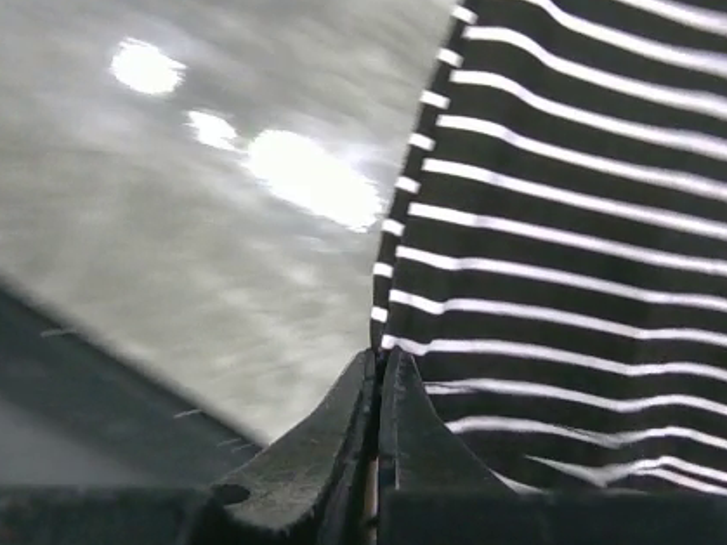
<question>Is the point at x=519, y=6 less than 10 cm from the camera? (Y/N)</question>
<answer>N</answer>
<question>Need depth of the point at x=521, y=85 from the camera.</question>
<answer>The camera depth at the point at x=521, y=85 is 17.5 cm.</answer>
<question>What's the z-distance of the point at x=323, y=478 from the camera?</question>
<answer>From the viewpoint of this photo, the point at x=323, y=478 is 8.1 cm away.</answer>
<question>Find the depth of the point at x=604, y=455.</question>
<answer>The z-distance from the camera to the point at x=604, y=455 is 19.4 cm.</answer>
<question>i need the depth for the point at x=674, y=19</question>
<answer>The range from the camera to the point at x=674, y=19 is 16.3 cm.</answer>
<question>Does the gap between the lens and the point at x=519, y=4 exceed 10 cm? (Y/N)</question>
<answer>Y</answer>
